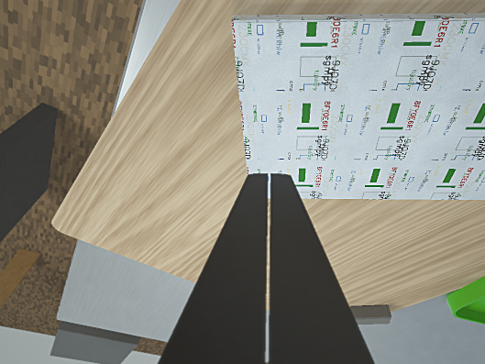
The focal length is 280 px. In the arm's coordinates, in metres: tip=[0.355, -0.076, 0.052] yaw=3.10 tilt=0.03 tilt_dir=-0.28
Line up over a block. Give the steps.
Block: at (371, 314)
Where the gripper would land: (274, 81)
Offset right in the image ≈ 0.133 m
Offset up in the image ≈ -0.324 m
Image right, in the arm's axes = (cos(yaw), sin(yaw)) = (cos(3.10), sin(3.10)) = (-0.999, 0.042)
Image up, in the arm's axes = (-sin(yaw), cos(yaw)) = (-0.042, -0.999)
Move = offset right × image right + offset up × image up = 0.133 × (-0.999, 0.042) + (-0.324) × (-0.042, -0.999) = (-0.119, 0.329) m
Target = tip + move = (0.355, -0.076) + (-0.119, 0.329) = (0.236, 0.253) m
Length of the move = √((-0.119)² + 0.329²) = 0.350 m
Lined up already (within 0.02 m)? 0.350 ≥ 0.02, so no
